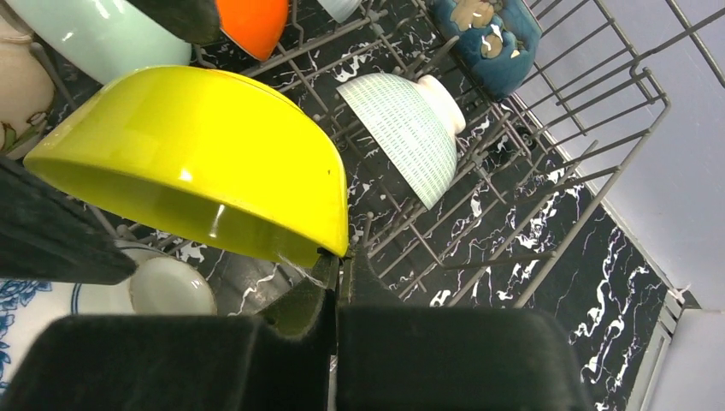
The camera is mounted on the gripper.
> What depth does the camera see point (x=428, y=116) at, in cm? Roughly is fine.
24 centimetres
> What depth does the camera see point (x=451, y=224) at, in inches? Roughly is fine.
16 inches
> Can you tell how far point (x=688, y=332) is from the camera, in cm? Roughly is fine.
56 centimetres
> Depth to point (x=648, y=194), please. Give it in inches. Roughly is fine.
20 inches
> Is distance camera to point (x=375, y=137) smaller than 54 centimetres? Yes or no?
yes
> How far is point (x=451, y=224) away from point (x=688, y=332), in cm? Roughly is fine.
45 centimetres
